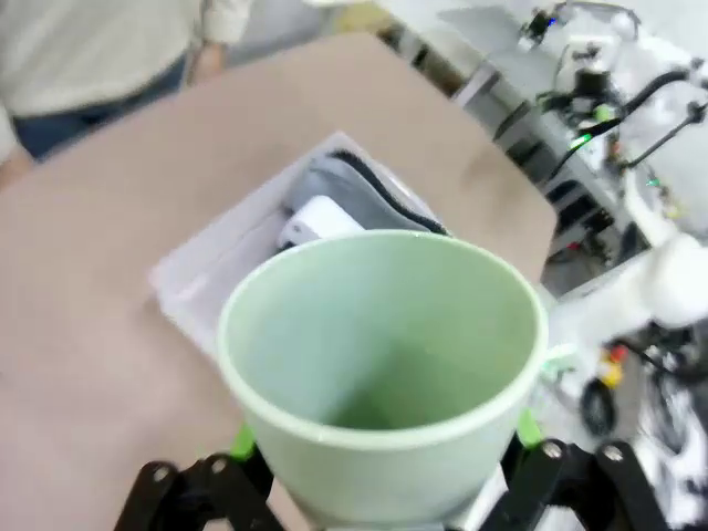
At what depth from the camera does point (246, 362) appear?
0.10m

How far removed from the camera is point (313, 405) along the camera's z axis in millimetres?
141

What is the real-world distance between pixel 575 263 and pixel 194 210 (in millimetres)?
2619

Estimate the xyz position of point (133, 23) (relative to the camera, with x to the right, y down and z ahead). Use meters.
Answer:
(-0.265, -0.297, 0.363)

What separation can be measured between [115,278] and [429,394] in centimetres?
32.8

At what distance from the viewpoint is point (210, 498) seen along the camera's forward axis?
0.280 ft

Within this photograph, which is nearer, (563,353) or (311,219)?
(311,219)

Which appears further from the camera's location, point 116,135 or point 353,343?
point 116,135

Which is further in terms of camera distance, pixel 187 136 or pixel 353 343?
pixel 187 136

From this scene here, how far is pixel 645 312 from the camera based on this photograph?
576mm

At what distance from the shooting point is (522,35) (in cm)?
182.2

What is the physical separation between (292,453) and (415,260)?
0.240ft

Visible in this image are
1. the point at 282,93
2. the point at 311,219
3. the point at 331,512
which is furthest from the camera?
the point at 282,93

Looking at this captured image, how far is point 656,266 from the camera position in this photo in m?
0.54

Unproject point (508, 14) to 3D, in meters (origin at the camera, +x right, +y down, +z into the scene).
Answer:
(0.978, -1.636, 2.059)

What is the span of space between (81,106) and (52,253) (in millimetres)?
224

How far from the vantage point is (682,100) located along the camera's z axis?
201.0cm

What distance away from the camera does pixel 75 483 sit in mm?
246

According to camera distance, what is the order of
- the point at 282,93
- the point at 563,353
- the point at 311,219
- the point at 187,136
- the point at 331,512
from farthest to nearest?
the point at 563,353
the point at 282,93
the point at 187,136
the point at 311,219
the point at 331,512

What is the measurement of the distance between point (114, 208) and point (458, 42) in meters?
1.65

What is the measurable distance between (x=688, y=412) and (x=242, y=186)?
51.71 inches

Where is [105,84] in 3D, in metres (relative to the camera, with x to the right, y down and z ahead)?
(-0.318, -0.239, 0.403)

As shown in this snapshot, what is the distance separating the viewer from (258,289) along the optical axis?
109 mm
